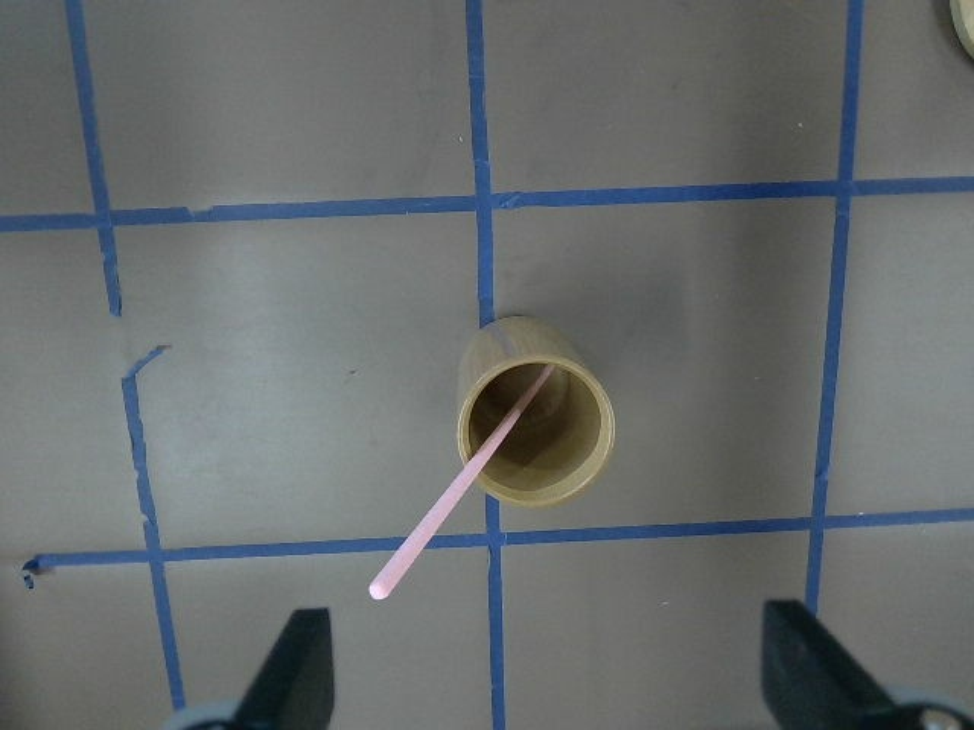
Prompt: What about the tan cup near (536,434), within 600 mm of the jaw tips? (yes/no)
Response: Yes

